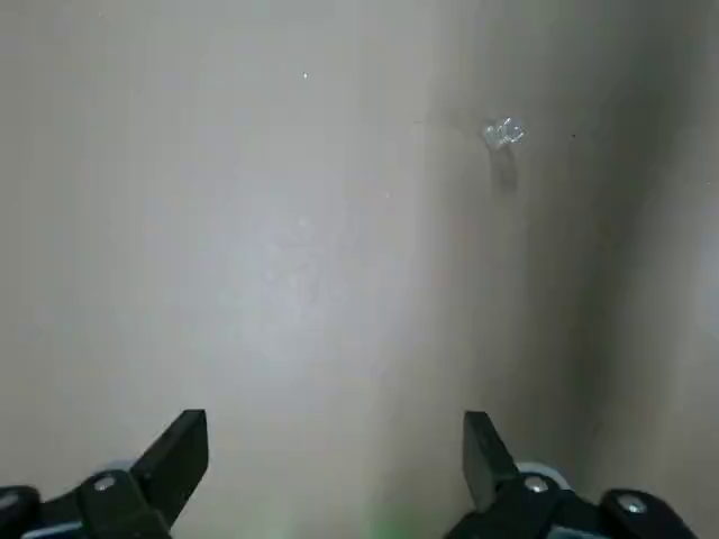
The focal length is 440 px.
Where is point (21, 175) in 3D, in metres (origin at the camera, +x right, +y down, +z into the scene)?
(-0.448, -0.132, 0.569)

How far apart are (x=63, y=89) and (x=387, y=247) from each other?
454 mm

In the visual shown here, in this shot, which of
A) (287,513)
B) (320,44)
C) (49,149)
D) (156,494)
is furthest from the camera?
(287,513)

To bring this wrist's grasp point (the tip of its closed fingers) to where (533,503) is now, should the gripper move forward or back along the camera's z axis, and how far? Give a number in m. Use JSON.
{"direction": "back", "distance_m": 0.067}

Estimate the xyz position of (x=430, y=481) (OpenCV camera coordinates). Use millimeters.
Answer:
(103, 306, 645)

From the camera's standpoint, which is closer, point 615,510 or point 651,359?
point 615,510

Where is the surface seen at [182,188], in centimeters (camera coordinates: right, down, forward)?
(-23.2, -11.4, 56.4)

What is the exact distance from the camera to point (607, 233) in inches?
21.63

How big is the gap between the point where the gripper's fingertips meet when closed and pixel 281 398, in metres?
0.497

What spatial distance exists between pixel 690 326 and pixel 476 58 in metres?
0.446

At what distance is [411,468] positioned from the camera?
642 mm

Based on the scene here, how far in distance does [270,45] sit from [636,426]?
70.4 cm

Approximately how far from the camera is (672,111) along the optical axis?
514mm

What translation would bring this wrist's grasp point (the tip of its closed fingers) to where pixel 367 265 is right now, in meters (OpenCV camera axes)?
(0.017, -0.064, 0.419)

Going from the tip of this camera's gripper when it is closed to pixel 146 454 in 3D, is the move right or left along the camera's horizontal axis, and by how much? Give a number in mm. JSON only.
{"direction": "left", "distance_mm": 46}

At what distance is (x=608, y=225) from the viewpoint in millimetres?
547

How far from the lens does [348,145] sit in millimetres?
541

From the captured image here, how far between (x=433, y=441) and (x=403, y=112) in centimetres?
45.4

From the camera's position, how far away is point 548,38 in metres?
0.502

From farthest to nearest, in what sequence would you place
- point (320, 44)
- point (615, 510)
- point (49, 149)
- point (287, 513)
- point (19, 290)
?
point (287, 513)
point (19, 290)
point (49, 149)
point (320, 44)
point (615, 510)

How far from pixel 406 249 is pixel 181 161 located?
0.310 m

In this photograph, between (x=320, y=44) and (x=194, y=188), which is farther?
(x=194, y=188)

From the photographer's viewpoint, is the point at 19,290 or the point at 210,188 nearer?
the point at 210,188

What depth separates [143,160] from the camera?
55.8cm

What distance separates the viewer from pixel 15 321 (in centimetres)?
61.8

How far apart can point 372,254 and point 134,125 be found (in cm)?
34.5

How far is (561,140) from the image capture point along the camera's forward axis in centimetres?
52.7
